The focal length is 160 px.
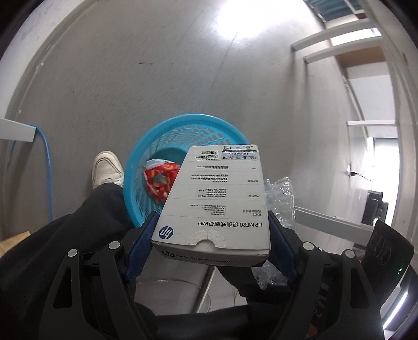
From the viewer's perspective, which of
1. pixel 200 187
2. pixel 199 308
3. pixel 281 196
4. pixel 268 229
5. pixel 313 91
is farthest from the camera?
pixel 313 91

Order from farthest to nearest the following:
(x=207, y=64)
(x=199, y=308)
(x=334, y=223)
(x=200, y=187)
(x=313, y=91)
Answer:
(x=313, y=91)
(x=199, y=308)
(x=207, y=64)
(x=334, y=223)
(x=200, y=187)

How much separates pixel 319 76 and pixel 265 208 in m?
1.411

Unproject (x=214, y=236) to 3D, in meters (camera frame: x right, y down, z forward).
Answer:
(0.002, 0.037, 0.089)

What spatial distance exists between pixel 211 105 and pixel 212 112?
0.091ft

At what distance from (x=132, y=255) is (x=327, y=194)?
1.370 m

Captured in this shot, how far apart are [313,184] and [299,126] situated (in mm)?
397

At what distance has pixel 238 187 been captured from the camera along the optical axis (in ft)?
0.380

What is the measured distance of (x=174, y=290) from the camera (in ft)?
1.776

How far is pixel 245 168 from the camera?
5.14 inches

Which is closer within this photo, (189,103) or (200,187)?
(200,187)

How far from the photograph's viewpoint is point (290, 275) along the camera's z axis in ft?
0.198

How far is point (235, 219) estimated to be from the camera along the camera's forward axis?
0.097 meters

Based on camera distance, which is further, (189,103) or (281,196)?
(189,103)

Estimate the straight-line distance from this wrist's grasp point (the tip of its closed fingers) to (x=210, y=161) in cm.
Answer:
4.6

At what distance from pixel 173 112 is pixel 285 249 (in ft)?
1.633

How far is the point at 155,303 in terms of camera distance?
19.88 inches

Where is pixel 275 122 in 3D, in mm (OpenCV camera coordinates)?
(299, -235, 676)

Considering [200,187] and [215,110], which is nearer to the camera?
[200,187]

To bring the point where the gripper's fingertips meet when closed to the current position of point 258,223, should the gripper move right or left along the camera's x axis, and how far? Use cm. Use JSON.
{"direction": "right", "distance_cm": 3.0}

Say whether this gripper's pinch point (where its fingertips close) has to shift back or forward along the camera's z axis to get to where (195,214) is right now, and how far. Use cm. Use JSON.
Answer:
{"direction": "back", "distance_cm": 2.9}

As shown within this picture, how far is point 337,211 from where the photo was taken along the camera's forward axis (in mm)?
1247

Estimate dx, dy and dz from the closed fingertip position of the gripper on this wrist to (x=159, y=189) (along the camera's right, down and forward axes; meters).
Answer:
(-0.140, 0.009, 0.290)

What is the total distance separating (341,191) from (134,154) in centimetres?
178.7

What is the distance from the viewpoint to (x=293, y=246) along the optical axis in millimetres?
71

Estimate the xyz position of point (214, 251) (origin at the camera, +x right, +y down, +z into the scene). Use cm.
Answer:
(0.2, 4.4, 8.3)

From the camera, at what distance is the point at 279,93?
2.235 ft
